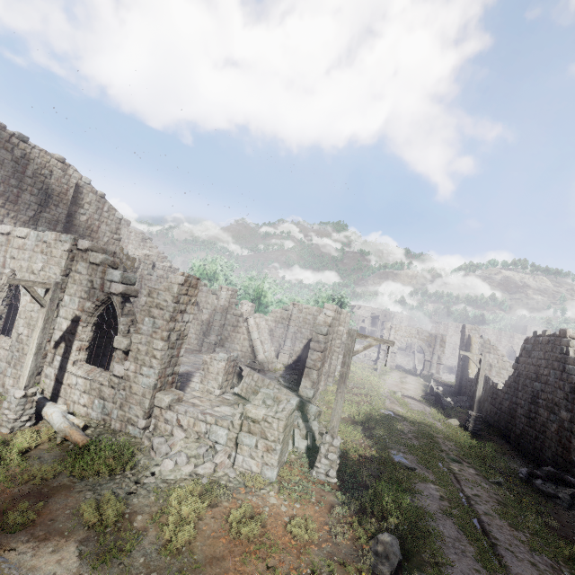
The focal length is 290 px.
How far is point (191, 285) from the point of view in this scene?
35.4ft

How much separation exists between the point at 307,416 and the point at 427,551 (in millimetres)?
6572

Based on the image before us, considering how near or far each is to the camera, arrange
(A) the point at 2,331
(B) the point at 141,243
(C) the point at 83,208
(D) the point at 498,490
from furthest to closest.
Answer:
(B) the point at 141,243 → (C) the point at 83,208 → (A) the point at 2,331 → (D) the point at 498,490

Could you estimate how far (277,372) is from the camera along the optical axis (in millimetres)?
22969

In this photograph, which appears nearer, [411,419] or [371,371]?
[411,419]

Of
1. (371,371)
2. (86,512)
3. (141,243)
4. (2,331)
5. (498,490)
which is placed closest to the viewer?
(86,512)

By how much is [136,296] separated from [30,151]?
15046 millimetres

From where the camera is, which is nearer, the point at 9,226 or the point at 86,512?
the point at 86,512

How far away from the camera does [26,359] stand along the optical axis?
30.4 ft

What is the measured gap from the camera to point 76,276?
1166 cm

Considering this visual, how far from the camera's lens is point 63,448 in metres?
8.35

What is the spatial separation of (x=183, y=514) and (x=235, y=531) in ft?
3.97

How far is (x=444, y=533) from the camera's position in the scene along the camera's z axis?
24.8 feet

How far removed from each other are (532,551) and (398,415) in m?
9.80

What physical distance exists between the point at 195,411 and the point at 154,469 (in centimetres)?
199

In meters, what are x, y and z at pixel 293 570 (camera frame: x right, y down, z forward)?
(0.11, 5.56, 5.66)

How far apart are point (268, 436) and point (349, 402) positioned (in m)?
11.2

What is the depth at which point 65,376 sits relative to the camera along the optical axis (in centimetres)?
1111

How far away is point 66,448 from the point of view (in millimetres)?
8375

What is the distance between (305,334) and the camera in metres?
28.3

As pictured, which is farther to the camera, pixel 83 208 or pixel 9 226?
pixel 83 208

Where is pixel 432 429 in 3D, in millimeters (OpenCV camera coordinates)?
(8075, 7925, 16000)

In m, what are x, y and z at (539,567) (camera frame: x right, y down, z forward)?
(6.19, 6.87, 7.06)
